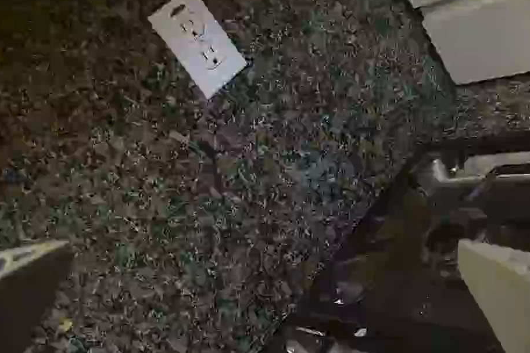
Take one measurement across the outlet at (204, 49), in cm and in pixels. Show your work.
Real span ≈ 11.2 cm
Endpoints: (168, 1), (228, 81)
Span in the image = √((228 − 168)² + (81 − 1)²) = 100 px
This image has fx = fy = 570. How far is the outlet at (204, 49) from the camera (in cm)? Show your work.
Distance = focal length × real span / span in the image = 570 × 11.2 / 100 = 63.8 cm
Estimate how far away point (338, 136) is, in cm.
72.6
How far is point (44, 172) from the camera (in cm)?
53.5
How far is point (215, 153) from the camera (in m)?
0.632
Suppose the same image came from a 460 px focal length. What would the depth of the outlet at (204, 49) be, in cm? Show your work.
Distance = focal length × real span / span in the image = 460 × 11.2 / 100 = 51.5 cm
